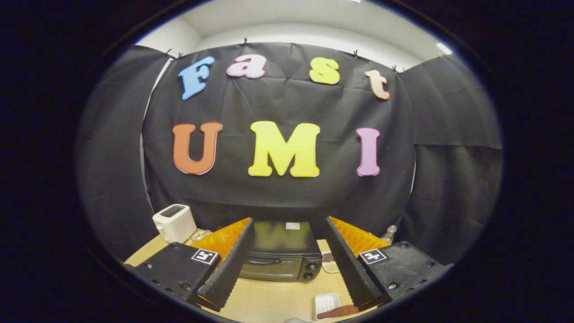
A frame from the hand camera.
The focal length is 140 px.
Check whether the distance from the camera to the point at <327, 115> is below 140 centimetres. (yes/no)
yes

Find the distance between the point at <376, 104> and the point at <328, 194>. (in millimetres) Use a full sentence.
The segment joining the point at <376, 104> and the point at <328, 194> has a length of 673 millimetres.

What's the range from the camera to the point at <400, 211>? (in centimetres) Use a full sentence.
The camera sees the point at <400, 211> at a depth of 74.0 centimetres.

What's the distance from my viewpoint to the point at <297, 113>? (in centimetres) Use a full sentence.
The distance from the camera to the point at <297, 113> is 68.2 centimetres.

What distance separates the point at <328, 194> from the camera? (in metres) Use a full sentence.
Seen from the camera, the point at <328, 194> lies at a depth of 0.701 metres.

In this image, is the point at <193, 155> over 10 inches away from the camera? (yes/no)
yes

